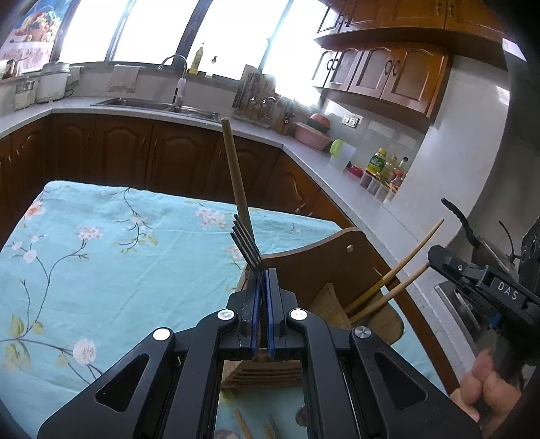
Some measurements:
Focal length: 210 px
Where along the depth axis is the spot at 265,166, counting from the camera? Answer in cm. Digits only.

115.5

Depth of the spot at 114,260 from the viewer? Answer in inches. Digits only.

9.2

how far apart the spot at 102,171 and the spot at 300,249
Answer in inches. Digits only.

47.7

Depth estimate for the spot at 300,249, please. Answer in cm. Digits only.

14.5

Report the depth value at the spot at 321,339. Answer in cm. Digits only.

6.1

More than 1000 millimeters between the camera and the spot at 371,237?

no

